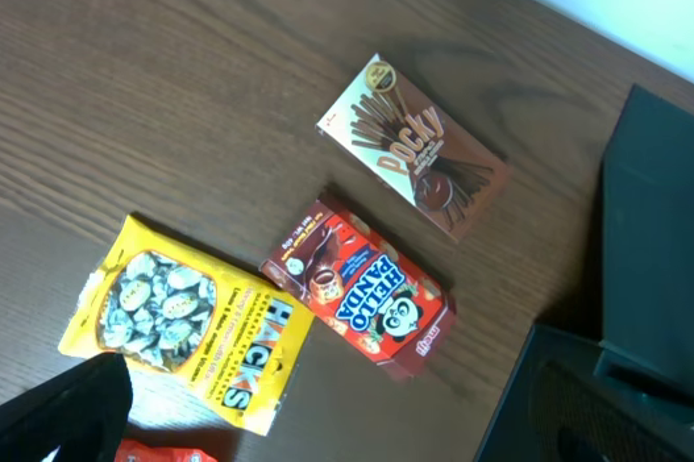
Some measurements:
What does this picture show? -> It shows several packaged snacks and sweets lying on a dark wooden surface, with a dark green object at the right and black gripper parts at the lower edges.
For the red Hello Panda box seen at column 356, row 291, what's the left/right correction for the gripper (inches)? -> Right 0.8 inches.
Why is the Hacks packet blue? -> The Hacks packet isn't blue; it's yellow.
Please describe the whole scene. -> A brown wood-grain surface holds a Pocky box, a red Hello Panda box and a yellow Hacks packet, with part of a red item showing at the bottom edge. A dark green, box-like object stands on the right. Dark gripper fingers reach in from the lower left and lower right corners.
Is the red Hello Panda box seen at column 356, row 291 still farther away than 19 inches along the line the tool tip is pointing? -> No.
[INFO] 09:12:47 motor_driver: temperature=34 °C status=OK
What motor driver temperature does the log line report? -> The log line reports a motor driver temperature of 34 °C.
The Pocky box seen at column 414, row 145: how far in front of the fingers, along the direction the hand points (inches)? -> Around 10.4 inches.
